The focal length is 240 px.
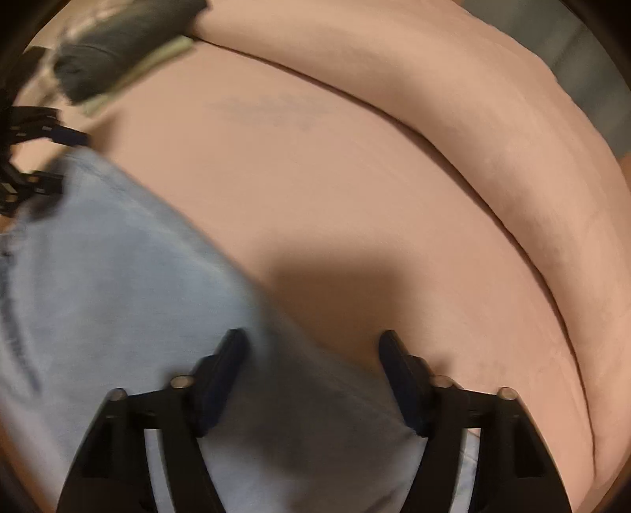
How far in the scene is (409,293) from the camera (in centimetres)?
11.1

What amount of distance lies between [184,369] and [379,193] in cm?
13.1

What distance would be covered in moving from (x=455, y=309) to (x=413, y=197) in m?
0.066

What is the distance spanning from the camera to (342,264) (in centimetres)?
11.2

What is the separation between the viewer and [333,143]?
134mm

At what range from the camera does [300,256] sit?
0.366ft

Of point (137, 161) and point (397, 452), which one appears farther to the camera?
point (137, 161)

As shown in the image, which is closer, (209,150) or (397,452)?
(397,452)

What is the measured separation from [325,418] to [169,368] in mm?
72

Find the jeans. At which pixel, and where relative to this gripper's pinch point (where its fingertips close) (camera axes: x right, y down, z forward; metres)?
(118, 276), offset (-0.099, -0.033, -0.037)

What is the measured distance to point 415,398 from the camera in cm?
6.8

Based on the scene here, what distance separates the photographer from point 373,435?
9.0cm

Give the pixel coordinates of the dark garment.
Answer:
(118,40)

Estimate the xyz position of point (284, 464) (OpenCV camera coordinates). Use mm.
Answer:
(-14, 87, 83)

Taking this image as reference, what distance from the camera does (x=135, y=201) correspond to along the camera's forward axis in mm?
102

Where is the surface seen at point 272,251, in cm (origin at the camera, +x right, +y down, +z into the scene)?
(-2.0, -0.8, 11.1)

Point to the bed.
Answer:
[493,138]

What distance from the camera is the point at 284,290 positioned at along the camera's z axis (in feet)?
0.347

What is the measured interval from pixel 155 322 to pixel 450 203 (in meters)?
0.171
